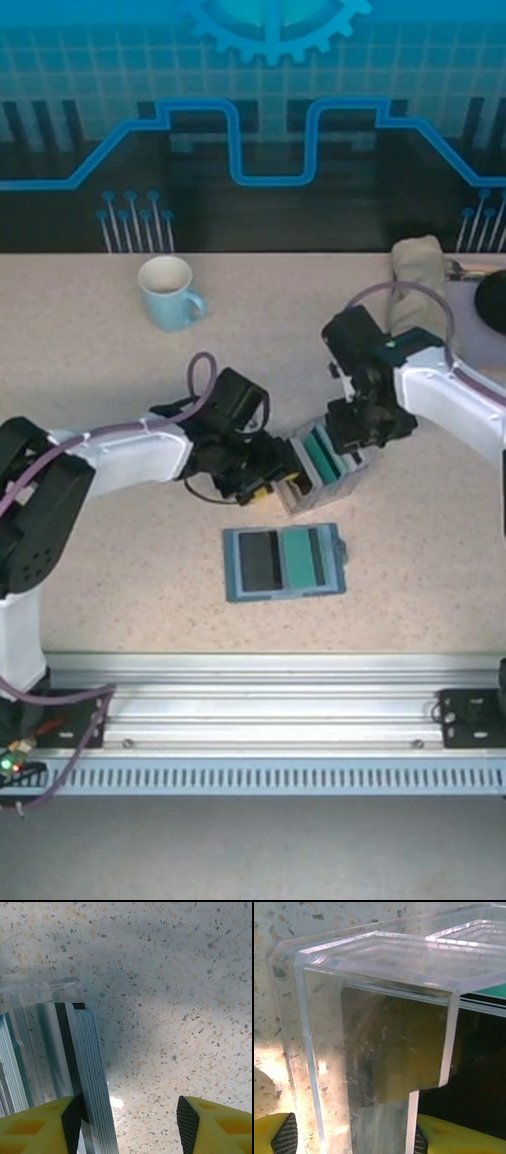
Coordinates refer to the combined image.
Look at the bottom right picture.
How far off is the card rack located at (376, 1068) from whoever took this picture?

2.8 inches

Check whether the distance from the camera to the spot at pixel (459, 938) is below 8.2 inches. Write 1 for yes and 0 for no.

1

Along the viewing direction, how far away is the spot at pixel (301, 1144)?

4.4 inches

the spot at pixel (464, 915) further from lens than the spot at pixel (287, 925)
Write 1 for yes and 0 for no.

1

